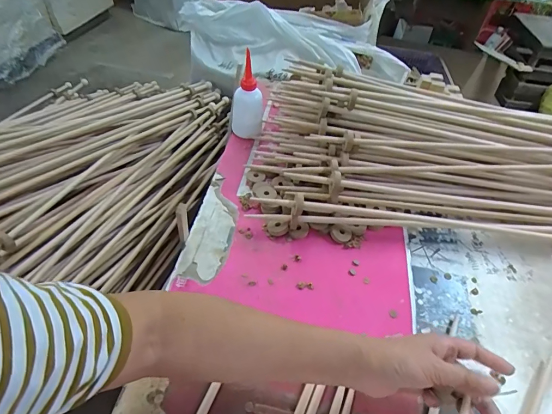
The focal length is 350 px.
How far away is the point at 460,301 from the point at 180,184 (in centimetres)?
59.6

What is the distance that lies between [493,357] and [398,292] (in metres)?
0.15

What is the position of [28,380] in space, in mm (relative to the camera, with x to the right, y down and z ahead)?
(-144, 101, 206)

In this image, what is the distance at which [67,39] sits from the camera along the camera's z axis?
2347 millimetres

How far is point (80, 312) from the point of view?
253 mm

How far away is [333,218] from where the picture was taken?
57.0cm

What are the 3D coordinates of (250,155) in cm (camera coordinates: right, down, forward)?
(-4.8, -9.9, 68.3)

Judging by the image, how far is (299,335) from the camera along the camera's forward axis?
0.35m

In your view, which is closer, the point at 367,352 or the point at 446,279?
the point at 367,352

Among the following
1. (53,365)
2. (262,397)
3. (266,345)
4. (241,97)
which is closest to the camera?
(53,365)

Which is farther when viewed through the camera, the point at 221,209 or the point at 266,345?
the point at 221,209

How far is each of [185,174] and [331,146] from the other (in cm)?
37.3

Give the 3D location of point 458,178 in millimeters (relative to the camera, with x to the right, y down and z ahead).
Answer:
(327, -51, 633)

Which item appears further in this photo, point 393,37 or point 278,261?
point 393,37

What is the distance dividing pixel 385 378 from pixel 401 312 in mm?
175

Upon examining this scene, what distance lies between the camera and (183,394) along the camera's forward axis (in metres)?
0.41

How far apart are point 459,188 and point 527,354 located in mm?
276

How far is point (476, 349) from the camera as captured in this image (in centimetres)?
38.8

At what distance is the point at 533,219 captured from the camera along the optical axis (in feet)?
2.04

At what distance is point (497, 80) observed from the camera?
72.83 inches

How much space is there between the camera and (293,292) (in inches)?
20.29

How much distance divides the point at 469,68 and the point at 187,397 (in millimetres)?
2315

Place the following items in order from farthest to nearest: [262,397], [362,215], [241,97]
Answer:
1. [241,97]
2. [362,215]
3. [262,397]
